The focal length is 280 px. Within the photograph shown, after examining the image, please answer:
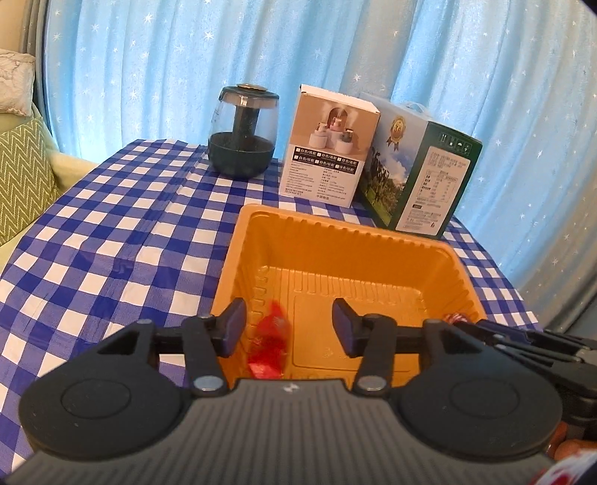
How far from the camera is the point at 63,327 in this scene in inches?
7.50

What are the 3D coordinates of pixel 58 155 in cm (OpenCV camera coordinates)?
(-93.6, -32.5, 79.5)

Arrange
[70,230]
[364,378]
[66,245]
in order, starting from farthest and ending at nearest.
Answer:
[70,230]
[66,245]
[364,378]

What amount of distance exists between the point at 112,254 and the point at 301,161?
32.4 cm

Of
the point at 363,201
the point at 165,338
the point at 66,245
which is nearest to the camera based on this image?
the point at 165,338

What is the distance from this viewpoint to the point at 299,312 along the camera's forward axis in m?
0.28

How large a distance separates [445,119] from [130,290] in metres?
0.76

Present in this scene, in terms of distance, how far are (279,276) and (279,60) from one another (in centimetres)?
59.6

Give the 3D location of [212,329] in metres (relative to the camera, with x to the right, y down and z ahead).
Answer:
(-0.029, 0.035, 0.099)

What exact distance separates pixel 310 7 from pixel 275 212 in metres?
0.63

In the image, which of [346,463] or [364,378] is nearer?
[346,463]

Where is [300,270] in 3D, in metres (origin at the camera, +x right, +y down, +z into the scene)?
(0.012, 0.041, 0.330)

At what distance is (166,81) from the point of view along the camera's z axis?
708mm

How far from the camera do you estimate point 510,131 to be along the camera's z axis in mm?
574

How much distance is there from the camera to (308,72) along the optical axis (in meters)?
0.68

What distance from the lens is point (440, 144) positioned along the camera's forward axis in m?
0.35

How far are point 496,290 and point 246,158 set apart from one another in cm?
51.0

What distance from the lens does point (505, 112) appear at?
22.01 inches

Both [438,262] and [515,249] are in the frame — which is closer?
[438,262]

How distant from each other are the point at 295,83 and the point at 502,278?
2.270 feet

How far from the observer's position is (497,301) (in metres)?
0.36

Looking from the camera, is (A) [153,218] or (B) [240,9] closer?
(A) [153,218]

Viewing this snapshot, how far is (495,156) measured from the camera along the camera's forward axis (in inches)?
24.89
